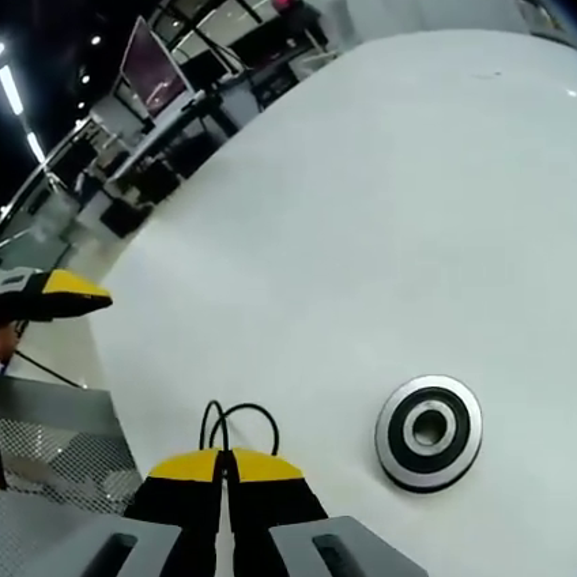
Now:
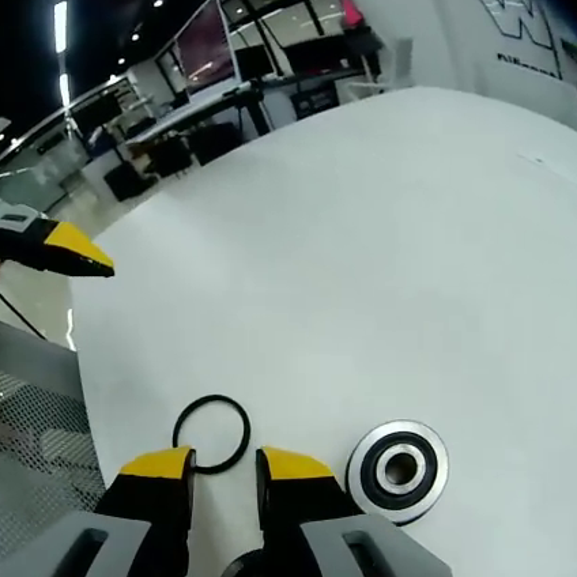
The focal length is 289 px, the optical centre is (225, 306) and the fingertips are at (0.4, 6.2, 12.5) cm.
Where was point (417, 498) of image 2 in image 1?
[454, 455]
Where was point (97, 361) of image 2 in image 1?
[127, 394]
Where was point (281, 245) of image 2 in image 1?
[270, 236]
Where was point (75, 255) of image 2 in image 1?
[73, 295]
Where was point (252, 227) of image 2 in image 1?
[240, 227]
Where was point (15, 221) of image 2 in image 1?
[15, 282]
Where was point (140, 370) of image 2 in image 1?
[167, 393]
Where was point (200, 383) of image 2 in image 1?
[224, 391]
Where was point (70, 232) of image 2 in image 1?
[62, 276]
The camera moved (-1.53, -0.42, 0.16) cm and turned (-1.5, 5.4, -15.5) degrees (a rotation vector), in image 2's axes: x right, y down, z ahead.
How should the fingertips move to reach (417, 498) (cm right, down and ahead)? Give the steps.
Match in image 1: (454, 455)
Lens distortion: too large to triangulate
Depth by eye ~ 6.9 cm
Right of the camera ~ 6.9 cm
Down from the camera ~ 6.9 cm
From the fingertips = (right, down, depth) - fingertips = (6.9, 6.9, 6.9) - (0.4, 6.2, 12.5) = (6.5, 0.7, -5.6) cm
If I closed now, would that point be between the fingertips? no
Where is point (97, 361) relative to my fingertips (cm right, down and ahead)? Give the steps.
Match in image 1: (127, 394)
Lens distortion: noticeable, but triangulation still works here
With the camera's turn undone = (127, 394) rotated by (1.5, -5.4, 15.5) degrees = (77, 355)
Disparity in x = 77 - 97 = -20 px
Pixels from centre = 77 - 225 = -148 px
Depth = (focal length * move right - pixels from centre * move ahead) / disparity = (289 * (-1.53) - (-148) * 0.16) / (-20) = (-442.17 - (-23.68)) / (-20) = -418.49 / (-20) = 20.9 cm
Right of the camera ~ -10.1 cm
Down from the camera ~ 4.3 cm
From the fingertips = (right, down, depth) - fingertips = (-10.1, 4.3, 20.9) - (0.4, 6.2, 12.5) = (-10.5, -1.9, 8.4) cm
If I closed now, would that point be between the fingertips? no
